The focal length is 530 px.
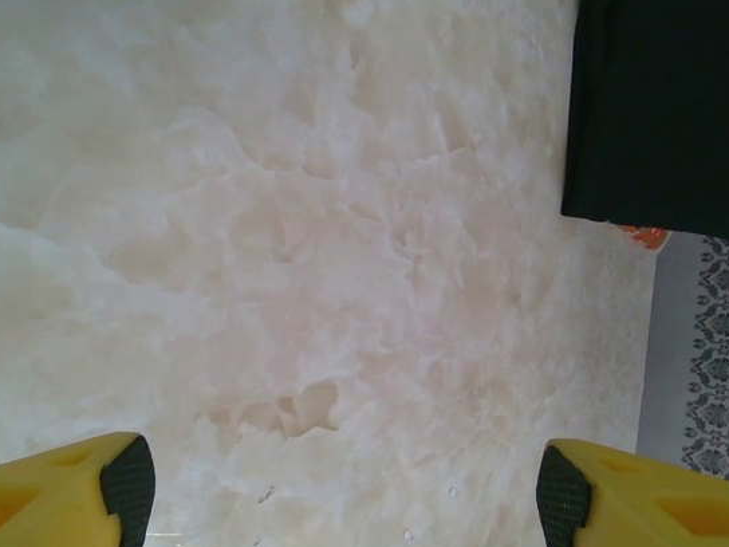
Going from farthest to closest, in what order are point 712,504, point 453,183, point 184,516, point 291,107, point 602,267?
point 602,267 → point 453,183 → point 291,107 → point 184,516 → point 712,504

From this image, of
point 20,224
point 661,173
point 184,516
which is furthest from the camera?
point 661,173

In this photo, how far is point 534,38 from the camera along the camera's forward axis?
0.417 metres

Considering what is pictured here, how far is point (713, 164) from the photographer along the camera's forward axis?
0.472m

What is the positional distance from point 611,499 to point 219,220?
180mm

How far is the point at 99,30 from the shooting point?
177 millimetres

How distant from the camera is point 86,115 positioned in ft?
0.576

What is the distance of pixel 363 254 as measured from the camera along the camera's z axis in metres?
0.284

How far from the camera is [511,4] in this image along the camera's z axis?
0.387 meters

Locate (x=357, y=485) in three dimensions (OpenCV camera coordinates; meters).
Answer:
(-0.004, 0.117, 0.290)

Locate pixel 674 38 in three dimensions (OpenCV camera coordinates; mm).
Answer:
(263, -199, 453)

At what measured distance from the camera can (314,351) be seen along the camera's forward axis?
0.261 metres

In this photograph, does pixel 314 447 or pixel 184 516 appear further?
pixel 314 447

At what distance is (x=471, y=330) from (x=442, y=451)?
83 millimetres

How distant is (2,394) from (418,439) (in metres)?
0.235

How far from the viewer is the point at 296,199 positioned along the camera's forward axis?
0.247 m

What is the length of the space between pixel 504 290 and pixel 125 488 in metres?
0.350

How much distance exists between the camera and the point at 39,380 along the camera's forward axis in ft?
0.555

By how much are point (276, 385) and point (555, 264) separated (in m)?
0.312

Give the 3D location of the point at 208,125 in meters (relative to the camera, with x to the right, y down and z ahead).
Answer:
(-0.063, -0.060, 0.210)

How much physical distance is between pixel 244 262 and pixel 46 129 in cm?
9.1

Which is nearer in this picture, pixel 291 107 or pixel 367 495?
pixel 291 107

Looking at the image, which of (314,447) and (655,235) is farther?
(655,235)
